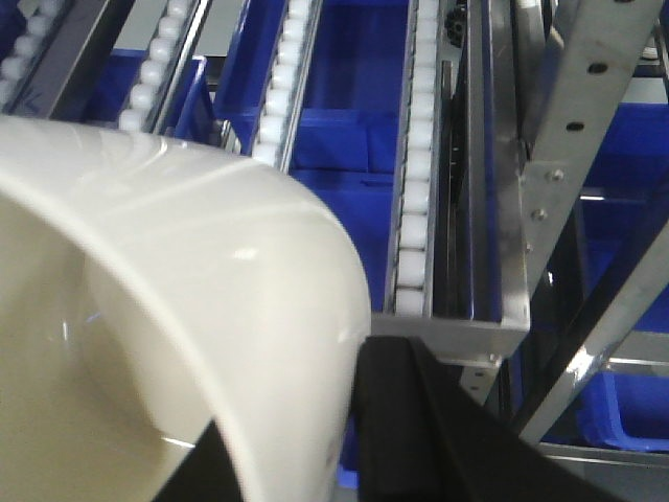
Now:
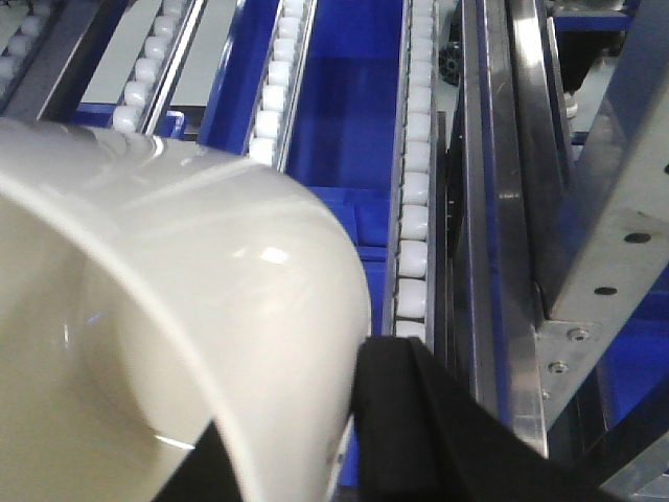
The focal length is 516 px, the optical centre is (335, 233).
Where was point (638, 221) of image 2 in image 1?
[596, 51]
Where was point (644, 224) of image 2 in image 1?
[601, 53]
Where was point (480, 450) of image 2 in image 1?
on the gripper
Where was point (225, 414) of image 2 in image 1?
on the gripper
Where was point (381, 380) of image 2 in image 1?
on the gripper
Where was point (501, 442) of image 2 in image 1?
on the gripper
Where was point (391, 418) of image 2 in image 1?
on the gripper
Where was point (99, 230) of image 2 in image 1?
on the gripper
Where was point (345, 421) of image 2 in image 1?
moved
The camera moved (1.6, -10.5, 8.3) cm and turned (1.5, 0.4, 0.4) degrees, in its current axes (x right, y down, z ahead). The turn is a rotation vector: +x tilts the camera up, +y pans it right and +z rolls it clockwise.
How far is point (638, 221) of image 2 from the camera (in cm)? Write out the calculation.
In image 1: (596, 51)
Lens distortion: small
With the camera's turn undone = (596, 51) rotated by (-1.5, -0.4, -0.4) degrees = (588, 65)
Disparity in y = 65 - 221 = -156 px
Pixels from centre = 65 - 233 = -168 px
Depth = (focal length * move down - pixels from centre * move ahead) / disparity = (516 * (-10.5) - (-168) * 8.3) / (-156) = (-5418 - (-1394.4)) / (-156) = -4023.6 / (-156) = 25.8 cm
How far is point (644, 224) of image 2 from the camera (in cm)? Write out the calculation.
In image 1: (601, 53)
Lens distortion: small
With the camera's turn undone = (601, 53) rotated by (-1.5, -0.4, -0.4) degrees = (593, 67)
Disparity in y = 67 - 224 = -157 px
Pixels from centre = 67 - 233 = -166 px
Depth = (focal length * move down - pixels from centre * move ahead) / disparity = (516 * (-10.5) - (-166) * 8.3) / (-157) = (-5418 - (-1377.8)) / (-157) = -4040.2 / (-157) = 25.7 cm
